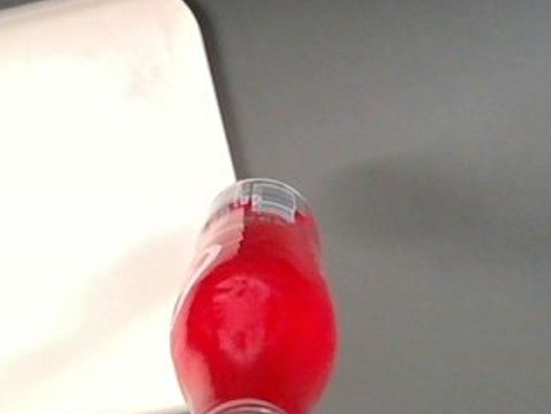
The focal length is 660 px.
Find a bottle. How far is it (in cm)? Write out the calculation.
Location: (251, 332)
Opposite edges: (177, 372), (330, 372)
Span in pixels = 330 - 177 = 153 px
True span ~ 4.3 cm
Distance from the camera = focal length * true span / span in pixels = 660 * 4.3 / 153 = 18.5 cm
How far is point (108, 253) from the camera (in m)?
0.421
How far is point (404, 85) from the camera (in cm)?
40.0
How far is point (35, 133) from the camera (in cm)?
40.2
